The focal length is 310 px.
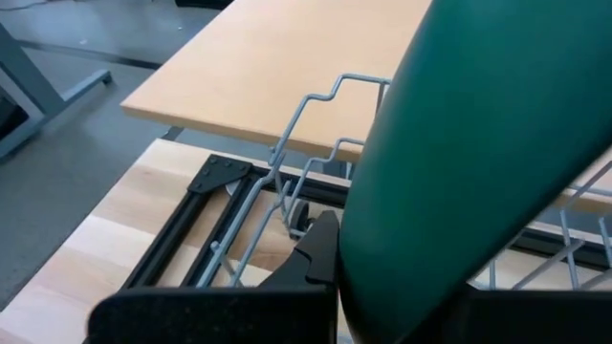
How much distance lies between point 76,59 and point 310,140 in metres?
2.31

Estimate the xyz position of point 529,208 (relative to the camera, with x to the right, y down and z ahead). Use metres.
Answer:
(0.029, 0.004, 0.040)

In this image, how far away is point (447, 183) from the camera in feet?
0.16

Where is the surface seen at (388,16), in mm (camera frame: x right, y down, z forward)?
(158, -314, 610)

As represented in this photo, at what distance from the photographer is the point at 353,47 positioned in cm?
54.4

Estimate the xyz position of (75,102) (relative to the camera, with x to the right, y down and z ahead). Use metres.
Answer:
(-1.301, -0.403, 1.704)

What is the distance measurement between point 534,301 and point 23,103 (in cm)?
222.4

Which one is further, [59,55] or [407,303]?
[59,55]

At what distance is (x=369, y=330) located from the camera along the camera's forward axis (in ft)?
0.23

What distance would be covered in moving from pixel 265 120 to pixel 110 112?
5.237 ft

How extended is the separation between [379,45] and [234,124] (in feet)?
1.00

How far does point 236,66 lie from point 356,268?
0.51 m

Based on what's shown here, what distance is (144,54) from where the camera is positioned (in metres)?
1.99

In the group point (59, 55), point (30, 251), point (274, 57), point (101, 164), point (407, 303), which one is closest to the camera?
point (407, 303)

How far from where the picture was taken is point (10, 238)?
3.907 feet

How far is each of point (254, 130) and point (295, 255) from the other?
352mm

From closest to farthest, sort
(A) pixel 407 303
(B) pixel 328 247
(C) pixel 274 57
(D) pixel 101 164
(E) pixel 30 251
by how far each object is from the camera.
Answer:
1. (A) pixel 407 303
2. (B) pixel 328 247
3. (C) pixel 274 57
4. (E) pixel 30 251
5. (D) pixel 101 164

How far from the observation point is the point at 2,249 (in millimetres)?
1160

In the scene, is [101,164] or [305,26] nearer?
[305,26]

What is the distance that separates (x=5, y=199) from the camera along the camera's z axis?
1.31 m

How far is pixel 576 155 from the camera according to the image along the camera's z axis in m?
0.04

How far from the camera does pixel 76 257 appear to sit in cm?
42.0

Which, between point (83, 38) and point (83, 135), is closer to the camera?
point (83, 135)
